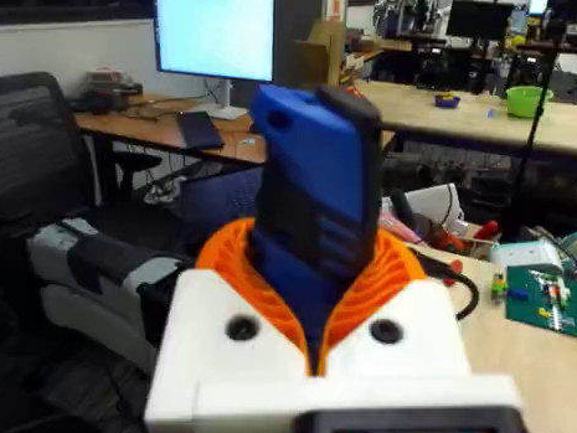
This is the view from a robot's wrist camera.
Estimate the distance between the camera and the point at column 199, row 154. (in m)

1.66 meters.

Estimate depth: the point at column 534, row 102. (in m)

2.20 meters.

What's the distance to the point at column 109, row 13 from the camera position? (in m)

2.59 meters.

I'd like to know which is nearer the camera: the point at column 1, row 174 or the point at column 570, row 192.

The point at column 1, row 174.

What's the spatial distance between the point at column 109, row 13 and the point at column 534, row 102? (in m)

2.34 meters.

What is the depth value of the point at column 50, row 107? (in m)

1.81 meters.

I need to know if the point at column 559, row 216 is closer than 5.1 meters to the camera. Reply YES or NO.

YES.

